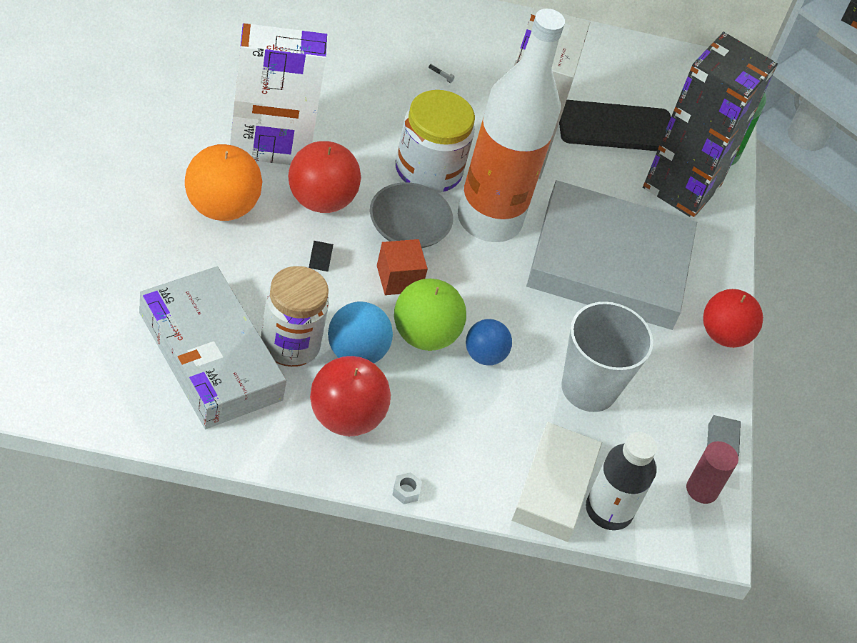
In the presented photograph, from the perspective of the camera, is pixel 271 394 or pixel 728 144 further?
pixel 728 144

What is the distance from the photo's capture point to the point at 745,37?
2073 millimetres

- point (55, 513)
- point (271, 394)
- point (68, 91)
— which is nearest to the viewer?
point (271, 394)

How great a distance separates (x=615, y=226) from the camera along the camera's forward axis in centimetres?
183.2

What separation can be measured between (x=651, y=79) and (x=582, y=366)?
1.757 feet

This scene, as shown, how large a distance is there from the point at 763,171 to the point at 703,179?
139.6 cm

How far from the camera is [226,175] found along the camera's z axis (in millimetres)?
1727

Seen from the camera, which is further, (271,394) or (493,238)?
(493,238)

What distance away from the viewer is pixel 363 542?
100.46 inches

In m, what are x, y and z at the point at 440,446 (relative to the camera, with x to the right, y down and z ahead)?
(0.013, 0.127, 1.654)

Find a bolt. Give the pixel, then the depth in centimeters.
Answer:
(442, 73), 197.2 centimeters

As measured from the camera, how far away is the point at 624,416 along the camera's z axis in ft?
5.628

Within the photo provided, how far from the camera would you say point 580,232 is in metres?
1.817

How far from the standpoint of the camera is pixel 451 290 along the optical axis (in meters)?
1.695

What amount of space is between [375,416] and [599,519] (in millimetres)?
246

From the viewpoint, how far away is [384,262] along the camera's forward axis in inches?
68.79

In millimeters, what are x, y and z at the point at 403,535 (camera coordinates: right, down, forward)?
(-40, 337, 2572)

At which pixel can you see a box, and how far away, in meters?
(211,346), 1.635 meters

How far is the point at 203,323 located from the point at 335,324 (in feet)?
0.435
